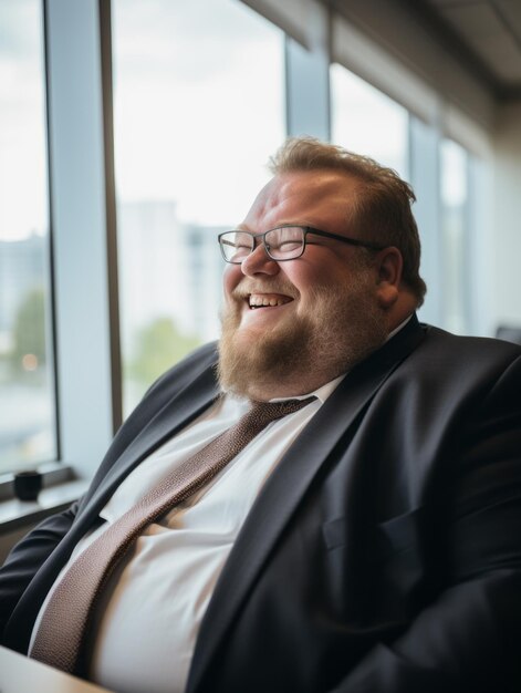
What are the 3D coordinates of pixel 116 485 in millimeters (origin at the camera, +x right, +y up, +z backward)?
(-316, -305, -1560)

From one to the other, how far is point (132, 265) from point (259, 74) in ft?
4.32

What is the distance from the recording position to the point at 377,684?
999 millimetres

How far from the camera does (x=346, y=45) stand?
3.72 metres

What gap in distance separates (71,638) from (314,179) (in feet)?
3.44

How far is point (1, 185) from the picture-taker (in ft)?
7.22

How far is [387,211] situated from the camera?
5.19 ft

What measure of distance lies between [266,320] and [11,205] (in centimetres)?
110

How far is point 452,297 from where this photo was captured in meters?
6.87

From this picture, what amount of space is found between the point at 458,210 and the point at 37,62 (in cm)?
539

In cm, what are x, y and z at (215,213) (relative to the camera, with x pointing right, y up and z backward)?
(-21, 62, -330)

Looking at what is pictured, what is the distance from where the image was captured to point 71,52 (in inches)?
87.1

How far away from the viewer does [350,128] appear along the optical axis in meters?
4.51

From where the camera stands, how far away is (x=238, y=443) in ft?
4.74

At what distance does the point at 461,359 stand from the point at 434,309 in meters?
4.64

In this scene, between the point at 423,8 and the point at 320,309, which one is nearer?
the point at 320,309

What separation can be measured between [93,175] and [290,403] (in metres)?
1.13

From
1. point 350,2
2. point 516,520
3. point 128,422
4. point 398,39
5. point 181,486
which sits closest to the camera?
point 516,520

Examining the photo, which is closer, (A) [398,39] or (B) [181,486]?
(B) [181,486]

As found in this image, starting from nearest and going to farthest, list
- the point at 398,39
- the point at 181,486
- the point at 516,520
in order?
the point at 516,520 → the point at 181,486 → the point at 398,39

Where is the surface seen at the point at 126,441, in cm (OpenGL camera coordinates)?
(-32, -23, -170)

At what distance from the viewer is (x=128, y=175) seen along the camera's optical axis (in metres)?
2.73
